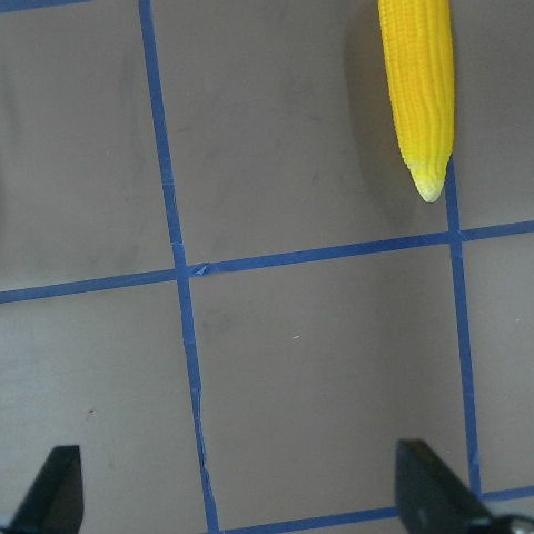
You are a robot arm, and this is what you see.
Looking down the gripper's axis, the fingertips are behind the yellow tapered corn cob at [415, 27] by 10 inches.
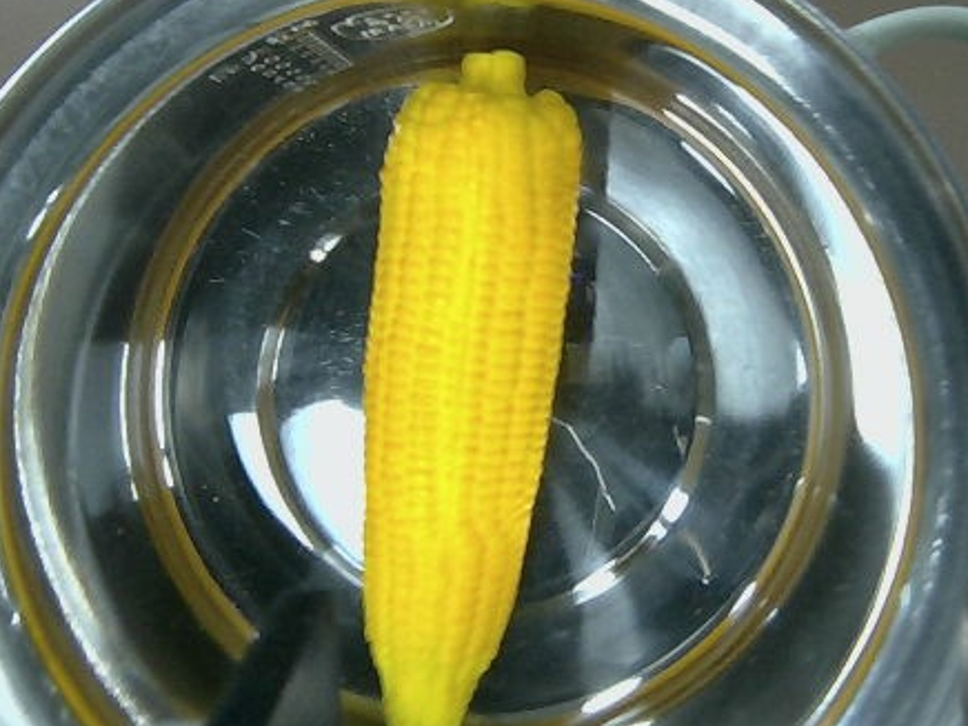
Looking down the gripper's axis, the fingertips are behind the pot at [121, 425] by 4 inches.
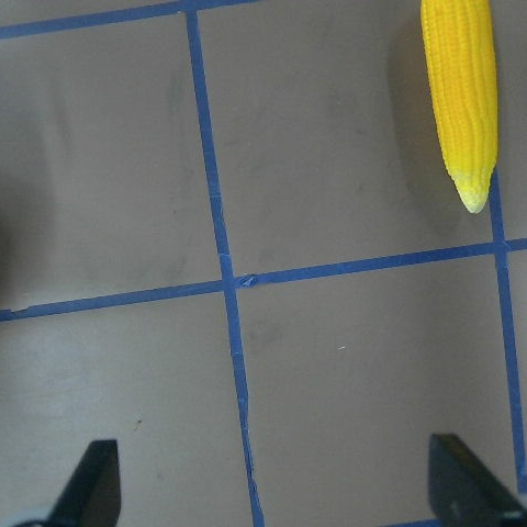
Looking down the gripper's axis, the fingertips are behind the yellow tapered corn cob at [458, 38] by 10 inches.
